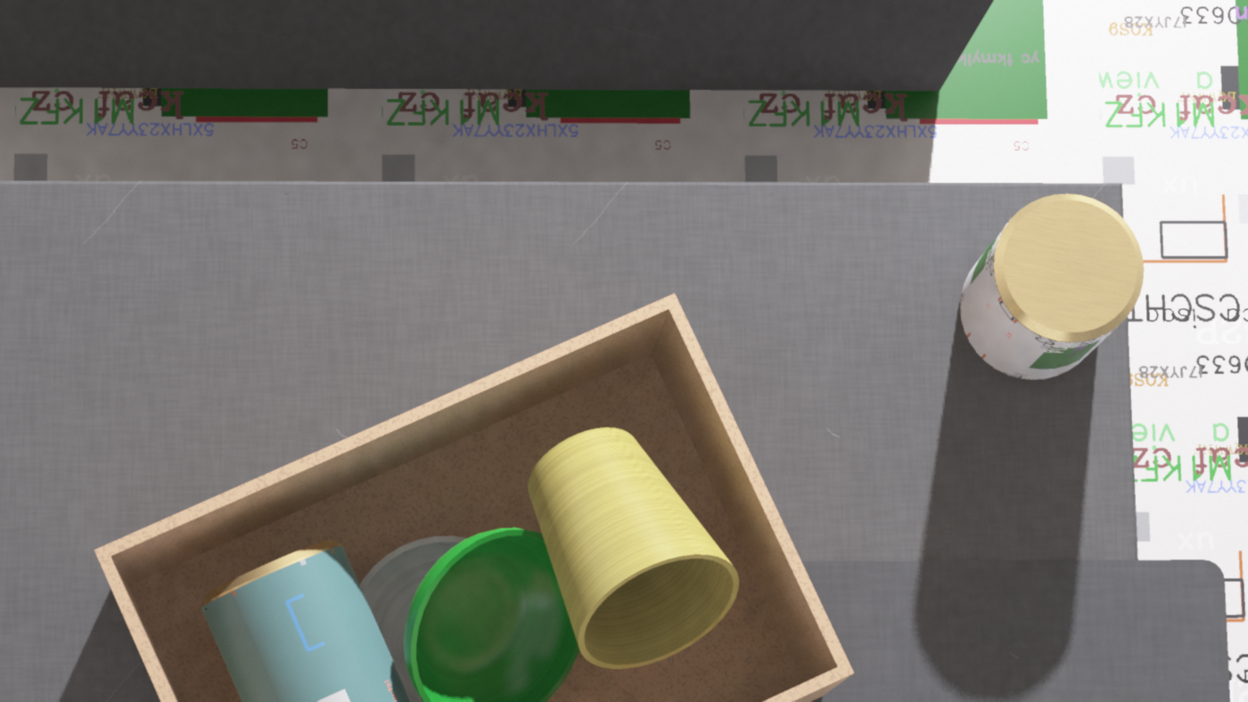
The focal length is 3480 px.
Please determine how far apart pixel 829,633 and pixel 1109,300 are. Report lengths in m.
0.22 m
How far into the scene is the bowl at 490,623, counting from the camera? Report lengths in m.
1.71 m
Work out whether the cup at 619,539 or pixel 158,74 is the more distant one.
pixel 158,74
